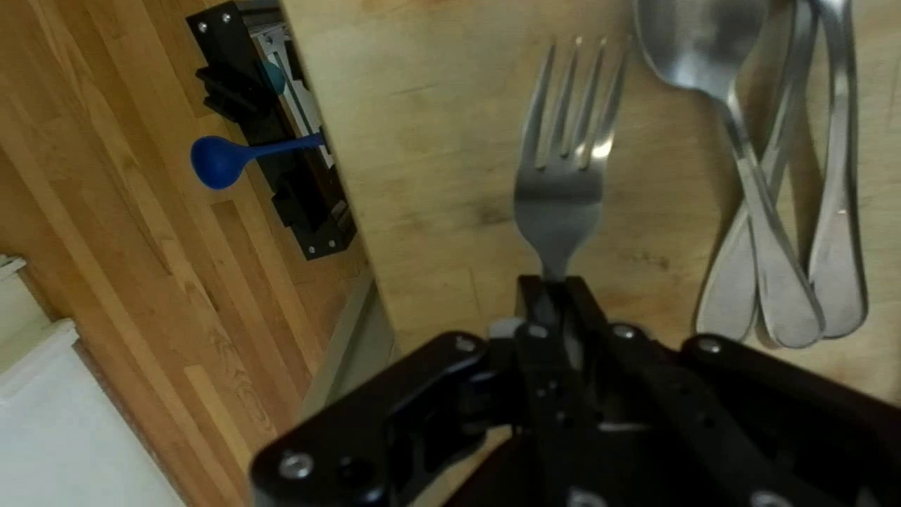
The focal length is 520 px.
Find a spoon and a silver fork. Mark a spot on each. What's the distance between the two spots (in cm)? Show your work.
Spoon: pixel (704, 41), depth: about 15.2 cm
Silver fork: pixel (559, 205), depth: about 16.3 cm
Offset across the image: about 6.2 cm
Depth offset = 16.3 - 15.2 = 1.1 cm
Distance = sqrt(offset across the image^2 + depth offset^2) = sqrt(6.2^2 + 1.1^2) = 6.3 cm
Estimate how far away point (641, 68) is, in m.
0.165
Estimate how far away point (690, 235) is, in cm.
19.1
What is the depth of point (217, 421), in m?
1.504
